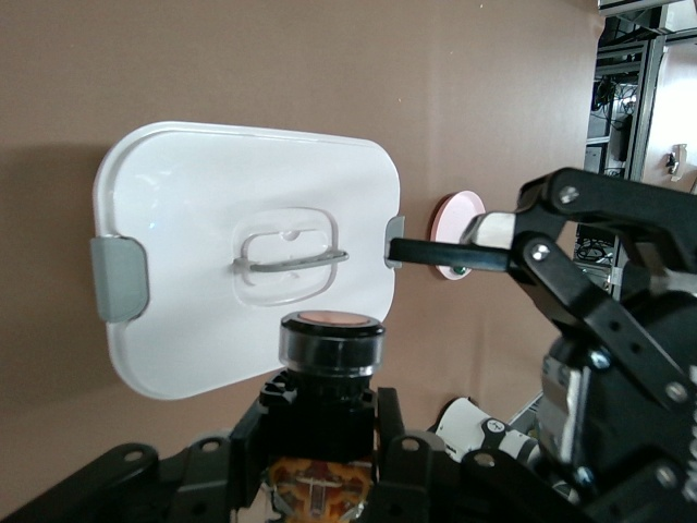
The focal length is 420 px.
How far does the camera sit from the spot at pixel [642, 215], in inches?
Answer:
6.0 in from the camera.
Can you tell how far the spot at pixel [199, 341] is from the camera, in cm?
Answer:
It's 36.9 cm away.
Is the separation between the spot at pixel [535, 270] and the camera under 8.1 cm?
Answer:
no
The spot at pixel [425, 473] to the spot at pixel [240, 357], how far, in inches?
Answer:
That's roughly 12.9 in.
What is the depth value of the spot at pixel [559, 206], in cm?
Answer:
Approximately 15.8 cm.
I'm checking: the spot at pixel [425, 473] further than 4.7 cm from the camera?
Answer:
yes
